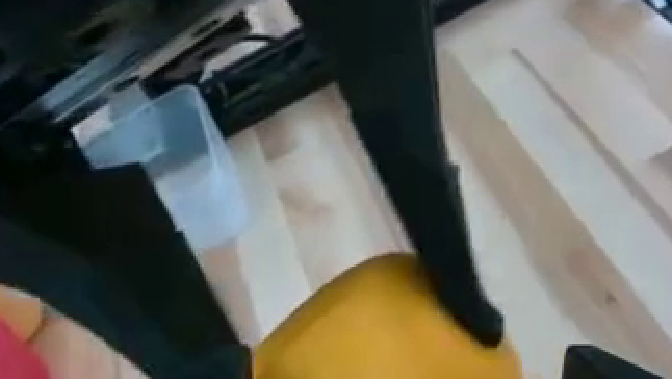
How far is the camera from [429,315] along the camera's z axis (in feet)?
0.394

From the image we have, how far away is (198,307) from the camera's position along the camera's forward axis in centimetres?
14.9

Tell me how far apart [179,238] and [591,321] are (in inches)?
11.31

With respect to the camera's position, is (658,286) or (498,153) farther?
(498,153)

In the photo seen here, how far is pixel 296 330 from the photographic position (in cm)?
11.9

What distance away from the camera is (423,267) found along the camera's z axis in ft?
0.427

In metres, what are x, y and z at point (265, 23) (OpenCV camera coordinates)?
(-0.070, -0.162, 0.690)

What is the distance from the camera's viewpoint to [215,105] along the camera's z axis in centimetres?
61.2

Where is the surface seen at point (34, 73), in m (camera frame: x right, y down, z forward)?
(-0.056, -0.021, 0.128)

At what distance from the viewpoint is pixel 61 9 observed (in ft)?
0.358

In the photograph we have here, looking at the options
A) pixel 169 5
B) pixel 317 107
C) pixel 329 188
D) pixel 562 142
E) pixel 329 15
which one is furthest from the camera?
pixel 317 107

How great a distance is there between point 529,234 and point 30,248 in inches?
13.85

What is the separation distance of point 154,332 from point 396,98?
0.066 m

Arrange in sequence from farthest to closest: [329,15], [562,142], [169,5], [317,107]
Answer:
[317,107] > [562,142] > [169,5] > [329,15]

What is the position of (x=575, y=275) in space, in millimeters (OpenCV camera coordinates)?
(143, 52, 397)

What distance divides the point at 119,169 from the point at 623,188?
1.154 feet

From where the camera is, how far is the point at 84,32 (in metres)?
0.113

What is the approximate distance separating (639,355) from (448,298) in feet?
0.913

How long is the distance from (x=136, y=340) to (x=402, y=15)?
0.080 meters

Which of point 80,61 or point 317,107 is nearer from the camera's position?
point 80,61

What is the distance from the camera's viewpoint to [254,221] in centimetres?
53.0

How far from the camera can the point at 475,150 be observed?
0.492 m
